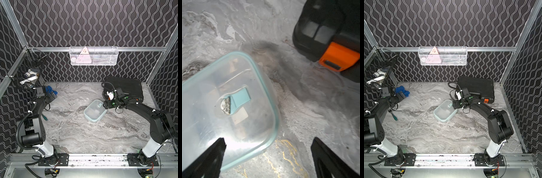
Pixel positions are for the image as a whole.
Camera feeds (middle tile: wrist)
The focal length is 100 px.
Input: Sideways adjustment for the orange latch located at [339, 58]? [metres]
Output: 0.090m to the right, more or less.
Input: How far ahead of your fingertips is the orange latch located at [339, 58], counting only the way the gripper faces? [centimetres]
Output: Something like 7.0cm.
